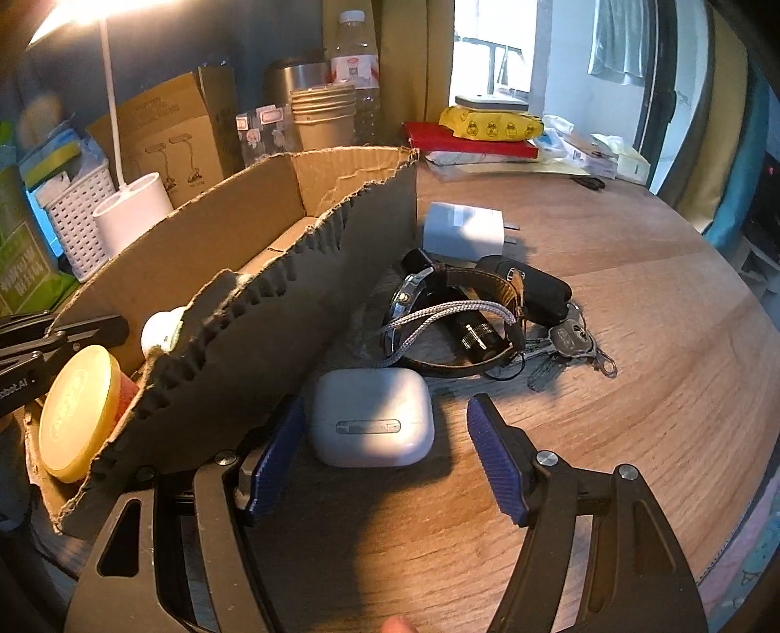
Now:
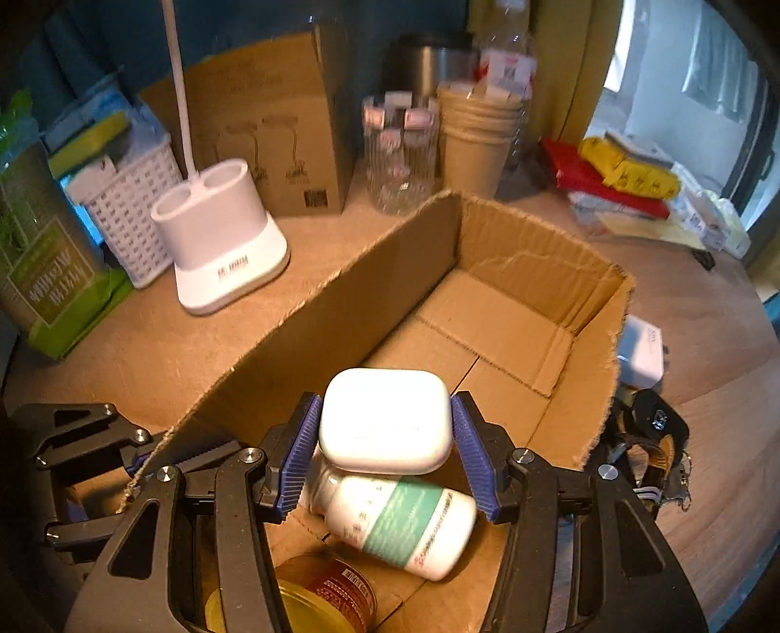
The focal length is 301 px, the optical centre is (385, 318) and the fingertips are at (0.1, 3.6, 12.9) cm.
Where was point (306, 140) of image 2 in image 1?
[198, 151]
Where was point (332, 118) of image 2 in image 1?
[216, 131]
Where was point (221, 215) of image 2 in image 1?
[141, 217]
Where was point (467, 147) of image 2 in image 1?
[312, 129]
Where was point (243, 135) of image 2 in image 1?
[156, 153]
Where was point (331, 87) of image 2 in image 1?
[214, 109]
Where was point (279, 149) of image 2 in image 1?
[181, 161]
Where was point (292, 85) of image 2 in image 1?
[186, 110]
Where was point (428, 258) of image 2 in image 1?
[276, 209]
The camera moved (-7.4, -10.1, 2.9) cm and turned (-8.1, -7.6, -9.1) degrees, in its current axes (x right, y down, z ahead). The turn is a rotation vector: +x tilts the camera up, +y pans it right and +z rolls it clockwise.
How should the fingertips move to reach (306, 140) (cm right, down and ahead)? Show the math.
In image 1: (198, 151)
Lens distortion: too large to triangulate
Estimated depth ≈ 20.7 cm
Right of the camera ≈ -6.4 cm
Down from the camera ≈ -14.4 cm
Offset = (right, down, depth) - fingertips = (-6.4, -14.4, 20.7) - (0.1, 3.6, 12.9) = (-6.5, -18.0, 7.8) cm
Is that point where the fingertips would close? no
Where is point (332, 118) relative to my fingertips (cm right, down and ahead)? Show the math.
In image 1: (216, 131)
Lens distortion: too large to triangulate
Estimated depth ≈ 19.6 cm
Right of the camera ≈ -4.2 cm
Down from the camera ≈ -15.8 cm
Offset = (right, down, depth) - fingertips = (-4.2, -15.8, 19.6) - (0.1, 3.6, 12.9) = (-4.3, -19.4, 6.7) cm
Is that point where the fingertips would close? no
